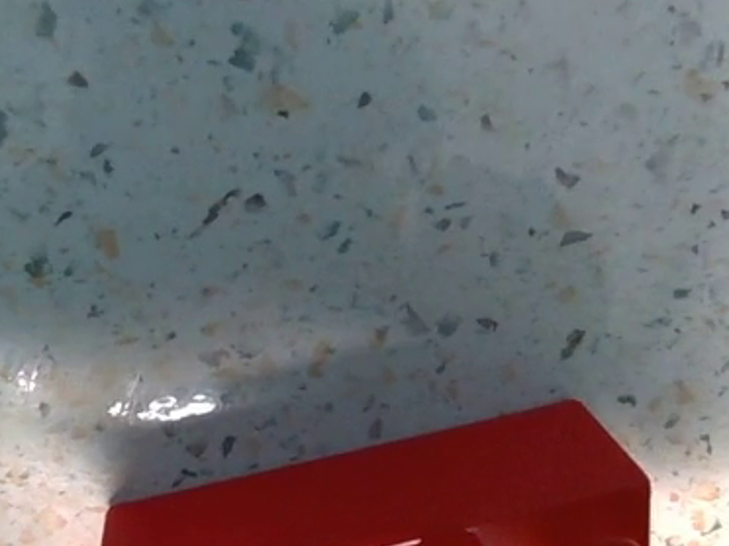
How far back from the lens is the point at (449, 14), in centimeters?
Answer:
8.3 centimeters.
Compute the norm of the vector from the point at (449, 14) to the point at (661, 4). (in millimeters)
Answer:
24 millimeters.
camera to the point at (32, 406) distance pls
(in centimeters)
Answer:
8.8 centimeters.
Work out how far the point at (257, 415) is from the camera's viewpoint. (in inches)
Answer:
3.7 inches.
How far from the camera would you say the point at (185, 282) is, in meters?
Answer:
0.087 meters.
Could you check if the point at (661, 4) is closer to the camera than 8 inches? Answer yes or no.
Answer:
Yes.
